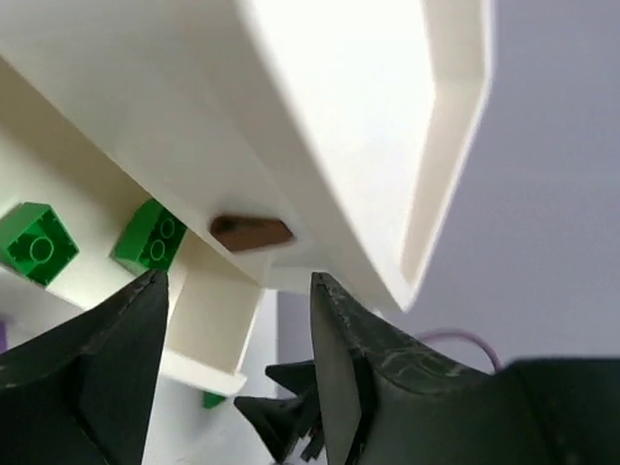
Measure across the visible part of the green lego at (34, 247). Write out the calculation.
True span ~ 3.8 cm
Opposite edges: (4, 217), (60, 273)
Span in pixels = sqrt((60 - 4)**2 + (273 - 217)**2) = 79 px
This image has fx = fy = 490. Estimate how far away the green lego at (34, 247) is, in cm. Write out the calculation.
Distance = focal length * true span / span in pixels = 490 * 3.8 / 79 = 23.6 cm
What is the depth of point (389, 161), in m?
0.274
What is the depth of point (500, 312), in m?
0.632
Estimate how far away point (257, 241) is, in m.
0.231
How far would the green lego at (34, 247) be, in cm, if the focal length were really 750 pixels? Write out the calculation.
Distance = focal length * true span / span in pixels = 750 * 3.8 / 79 = 36.1 cm
